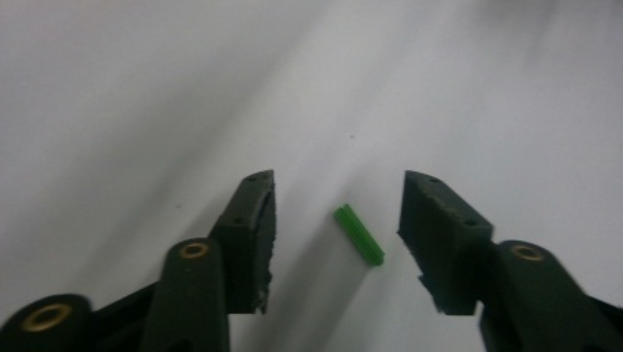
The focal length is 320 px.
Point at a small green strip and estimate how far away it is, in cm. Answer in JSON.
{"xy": [357, 232], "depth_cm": 11.9}
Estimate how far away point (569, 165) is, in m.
0.152
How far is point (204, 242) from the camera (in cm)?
6.6
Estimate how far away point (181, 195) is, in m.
0.115
